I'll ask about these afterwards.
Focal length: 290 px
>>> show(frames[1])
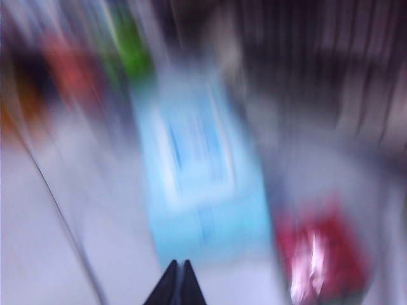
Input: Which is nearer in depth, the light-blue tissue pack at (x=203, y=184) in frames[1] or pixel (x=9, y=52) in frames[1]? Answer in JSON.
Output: {"estimate": "light-blue tissue pack at (x=203, y=184) in frames[1]"}
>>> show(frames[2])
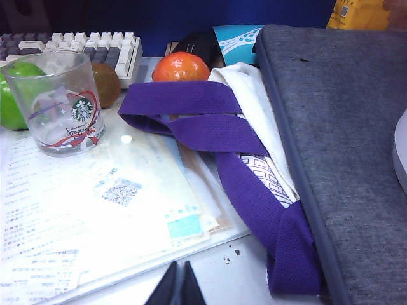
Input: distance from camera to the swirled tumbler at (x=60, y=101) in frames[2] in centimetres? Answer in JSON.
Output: {"estimate_cm": 27.3}
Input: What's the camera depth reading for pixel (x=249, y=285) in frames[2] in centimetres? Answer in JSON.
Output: {"estimate_cm": 21.5}
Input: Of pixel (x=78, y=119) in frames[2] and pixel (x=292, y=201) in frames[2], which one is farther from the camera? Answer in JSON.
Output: {"estimate": "pixel (x=78, y=119) in frames[2]"}
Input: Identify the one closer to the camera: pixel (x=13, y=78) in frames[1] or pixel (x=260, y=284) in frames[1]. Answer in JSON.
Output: {"estimate": "pixel (x=260, y=284) in frames[1]"}
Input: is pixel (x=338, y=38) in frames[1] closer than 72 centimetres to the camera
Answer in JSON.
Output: {"estimate": true}
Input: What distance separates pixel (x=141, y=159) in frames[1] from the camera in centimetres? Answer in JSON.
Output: {"estimate_cm": 40.2}
